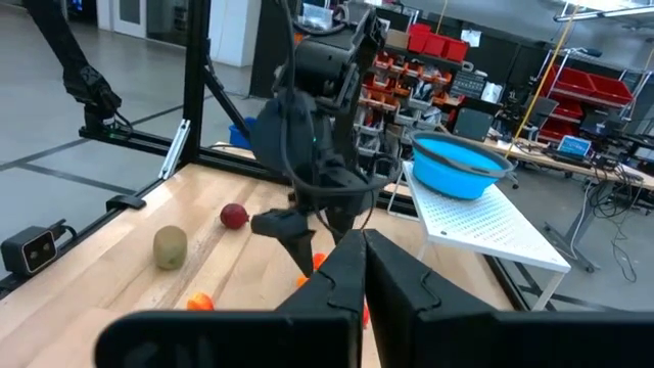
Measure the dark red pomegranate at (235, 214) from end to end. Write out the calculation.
Actual size ≈ 4.6 cm
Opposite edges: (225, 225), (243, 207)
Apparent size = √((243 - 225)² + (225 - 207)²) = 25 px
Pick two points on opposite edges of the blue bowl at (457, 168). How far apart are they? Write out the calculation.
Actual size ≈ 15.2 cm
Opposite edges: (413, 150), (494, 182)
Apparent size = √((494 - 413)² + (182 - 150)²) = 87 px
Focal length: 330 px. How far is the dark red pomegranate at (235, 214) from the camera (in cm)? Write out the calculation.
Depth = focal length · actual size / apparent size = 330 · 4.6 / 25 = 60.7 cm
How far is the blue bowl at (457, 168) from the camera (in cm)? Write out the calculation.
Depth = focal length · actual size / apparent size = 330 · 15.2 / 87 = 57.7 cm
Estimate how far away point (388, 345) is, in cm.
7.5
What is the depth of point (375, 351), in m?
0.440
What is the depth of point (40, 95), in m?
3.157
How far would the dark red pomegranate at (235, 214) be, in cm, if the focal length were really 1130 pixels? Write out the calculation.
Depth = focal length · actual size / apparent size = 1130 · 4.6 / 25 = 207.9 cm
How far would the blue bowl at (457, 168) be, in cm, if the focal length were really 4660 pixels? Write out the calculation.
Depth = focal length · actual size / apparent size = 4660 · 15.2 / 87 = 814.2 cm
